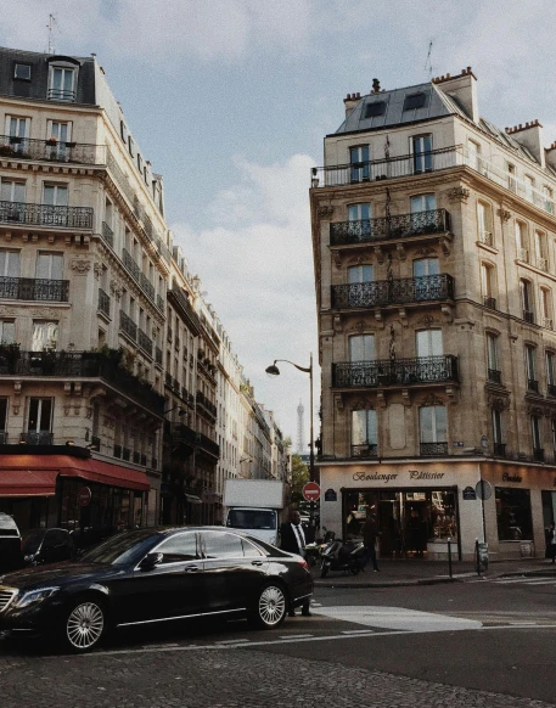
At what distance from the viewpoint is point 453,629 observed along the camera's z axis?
10.2 metres

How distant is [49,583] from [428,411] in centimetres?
2420

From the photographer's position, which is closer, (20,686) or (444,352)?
(20,686)

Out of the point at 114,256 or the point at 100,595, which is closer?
the point at 100,595

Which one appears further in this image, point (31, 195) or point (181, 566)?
point (31, 195)

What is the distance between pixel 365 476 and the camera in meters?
30.8

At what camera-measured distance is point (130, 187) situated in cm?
3558

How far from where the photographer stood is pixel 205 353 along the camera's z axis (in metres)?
58.3

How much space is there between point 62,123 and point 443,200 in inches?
639

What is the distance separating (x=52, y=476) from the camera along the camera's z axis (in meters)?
25.4

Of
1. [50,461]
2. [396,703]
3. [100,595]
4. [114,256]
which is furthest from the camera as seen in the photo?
[114,256]

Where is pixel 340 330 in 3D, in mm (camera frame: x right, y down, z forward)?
(2648, -1013, 32532)

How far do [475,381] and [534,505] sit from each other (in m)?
6.37

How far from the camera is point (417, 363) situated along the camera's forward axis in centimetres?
3111

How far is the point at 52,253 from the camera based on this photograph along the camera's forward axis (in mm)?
29762

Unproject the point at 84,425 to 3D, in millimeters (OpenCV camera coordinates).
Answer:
(-7177, 2640, 28156)

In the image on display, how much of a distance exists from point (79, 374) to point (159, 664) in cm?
2164

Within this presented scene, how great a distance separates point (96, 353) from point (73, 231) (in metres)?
4.95

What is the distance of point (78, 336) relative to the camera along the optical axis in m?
28.9

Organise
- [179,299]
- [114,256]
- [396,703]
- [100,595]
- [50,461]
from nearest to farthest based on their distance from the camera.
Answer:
[396,703]
[100,595]
[50,461]
[114,256]
[179,299]

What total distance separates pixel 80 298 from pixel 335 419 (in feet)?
37.3

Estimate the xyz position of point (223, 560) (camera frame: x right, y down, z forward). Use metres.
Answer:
(-0.70, 2.65, 9.77)

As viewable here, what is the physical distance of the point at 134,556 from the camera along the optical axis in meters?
9.11
